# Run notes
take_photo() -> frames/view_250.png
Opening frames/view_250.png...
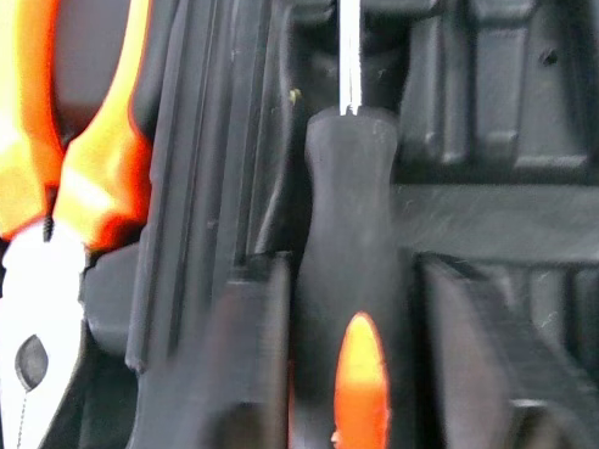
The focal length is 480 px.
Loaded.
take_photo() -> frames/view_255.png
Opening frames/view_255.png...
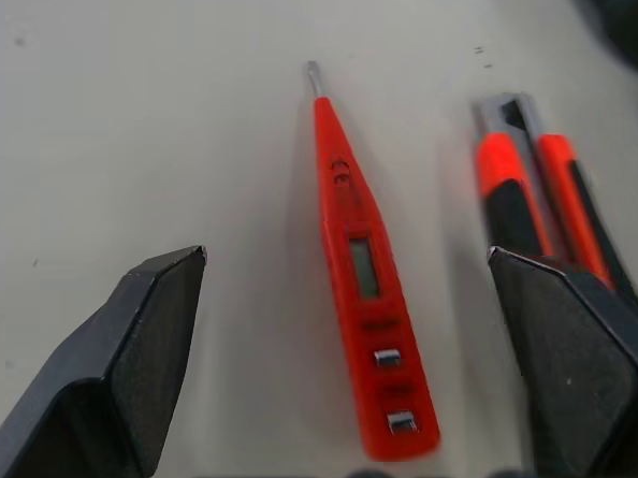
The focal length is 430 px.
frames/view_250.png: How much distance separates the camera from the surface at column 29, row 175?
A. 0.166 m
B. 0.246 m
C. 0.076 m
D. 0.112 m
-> D.
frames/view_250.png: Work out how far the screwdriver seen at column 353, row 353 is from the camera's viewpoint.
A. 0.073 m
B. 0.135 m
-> A.
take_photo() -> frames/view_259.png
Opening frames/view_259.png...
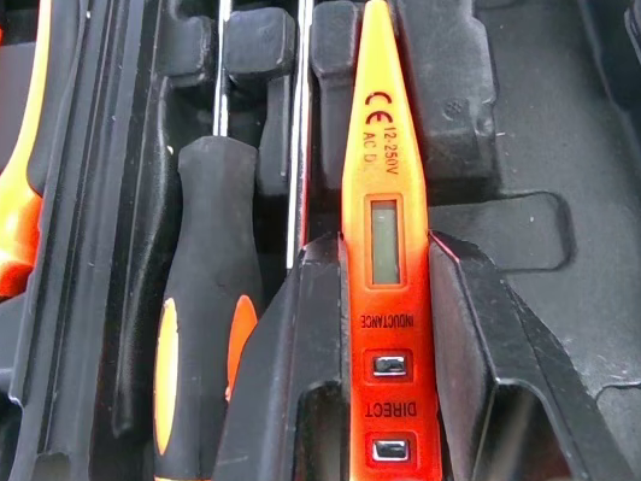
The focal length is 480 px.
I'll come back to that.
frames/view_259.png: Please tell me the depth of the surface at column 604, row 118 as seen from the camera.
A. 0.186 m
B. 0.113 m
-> B.
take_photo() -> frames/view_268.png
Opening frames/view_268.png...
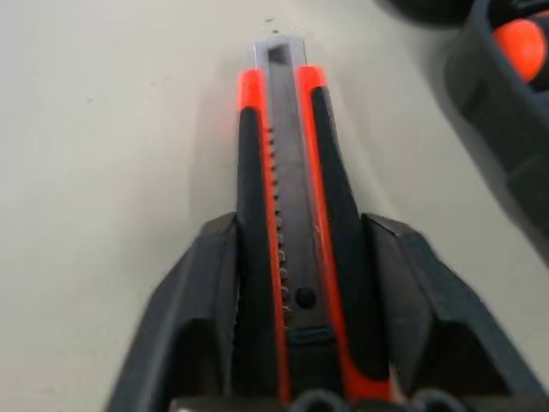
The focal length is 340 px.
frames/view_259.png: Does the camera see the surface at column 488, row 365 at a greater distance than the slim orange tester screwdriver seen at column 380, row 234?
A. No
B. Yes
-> A.
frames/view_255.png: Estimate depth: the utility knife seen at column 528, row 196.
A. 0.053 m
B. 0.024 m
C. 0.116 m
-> C.
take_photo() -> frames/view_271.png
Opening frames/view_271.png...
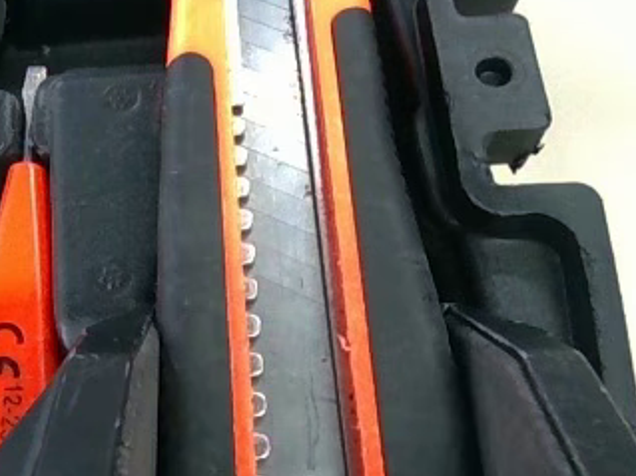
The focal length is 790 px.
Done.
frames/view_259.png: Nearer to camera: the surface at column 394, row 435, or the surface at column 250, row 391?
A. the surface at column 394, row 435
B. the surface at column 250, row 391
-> B.
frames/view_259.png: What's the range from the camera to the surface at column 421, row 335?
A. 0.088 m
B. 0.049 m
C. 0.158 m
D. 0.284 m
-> A.
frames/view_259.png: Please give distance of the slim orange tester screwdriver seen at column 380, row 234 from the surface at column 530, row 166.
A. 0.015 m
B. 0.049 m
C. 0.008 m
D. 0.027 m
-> B.
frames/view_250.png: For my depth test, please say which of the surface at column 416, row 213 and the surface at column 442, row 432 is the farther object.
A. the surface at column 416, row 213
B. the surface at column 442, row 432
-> A.
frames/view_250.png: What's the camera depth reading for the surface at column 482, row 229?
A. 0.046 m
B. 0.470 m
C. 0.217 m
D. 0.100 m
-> D.
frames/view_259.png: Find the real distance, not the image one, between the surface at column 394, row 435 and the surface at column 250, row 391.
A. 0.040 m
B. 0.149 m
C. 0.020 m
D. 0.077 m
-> A.
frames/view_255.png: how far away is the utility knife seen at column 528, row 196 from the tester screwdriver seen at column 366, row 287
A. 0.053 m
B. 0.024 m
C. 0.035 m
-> A.
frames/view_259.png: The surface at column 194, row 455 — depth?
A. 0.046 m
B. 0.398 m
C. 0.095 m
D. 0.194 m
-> C.
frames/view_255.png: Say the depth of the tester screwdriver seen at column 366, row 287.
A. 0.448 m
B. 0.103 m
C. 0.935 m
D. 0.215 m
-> B.
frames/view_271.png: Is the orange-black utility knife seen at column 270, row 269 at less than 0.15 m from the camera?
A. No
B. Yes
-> B.
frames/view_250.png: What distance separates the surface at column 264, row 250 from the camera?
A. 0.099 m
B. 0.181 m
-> A.
